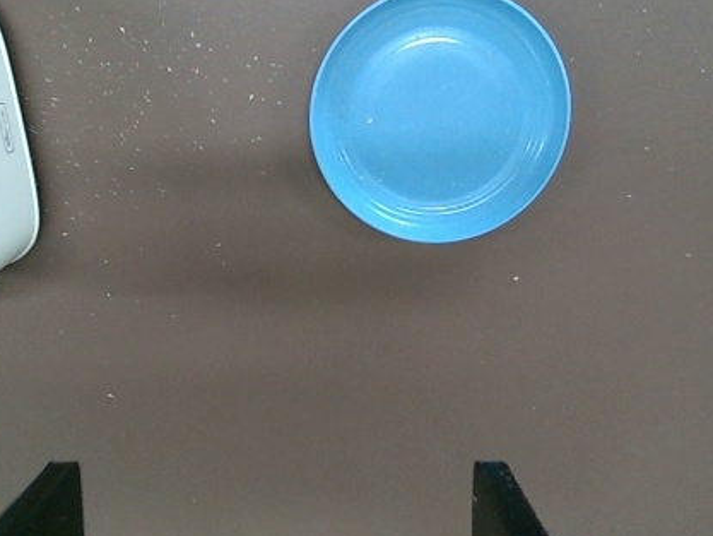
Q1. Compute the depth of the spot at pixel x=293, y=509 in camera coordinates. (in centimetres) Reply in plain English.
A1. From where the picture was taken, the spot at pixel x=293, y=509 is about 66.0 cm away.

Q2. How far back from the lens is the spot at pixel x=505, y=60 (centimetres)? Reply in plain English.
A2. Measured from the camera, the spot at pixel x=505, y=60 is 49.9 cm away.

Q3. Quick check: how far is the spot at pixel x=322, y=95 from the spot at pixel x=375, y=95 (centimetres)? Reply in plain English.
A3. Taking depth into account, the spot at pixel x=322, y=95 and the spot at pixel x=375, y=95 are 4.2 cm apart.

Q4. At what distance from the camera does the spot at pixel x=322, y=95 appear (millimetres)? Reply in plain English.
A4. In camera coordinates, the spot at pixel x=322, y=95 has a depth of 497 mm.

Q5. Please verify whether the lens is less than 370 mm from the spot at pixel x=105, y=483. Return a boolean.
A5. False

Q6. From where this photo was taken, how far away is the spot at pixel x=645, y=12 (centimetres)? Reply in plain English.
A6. The distance between the lens and the spot at pixel x=645, y=12 is 50.2 cm.

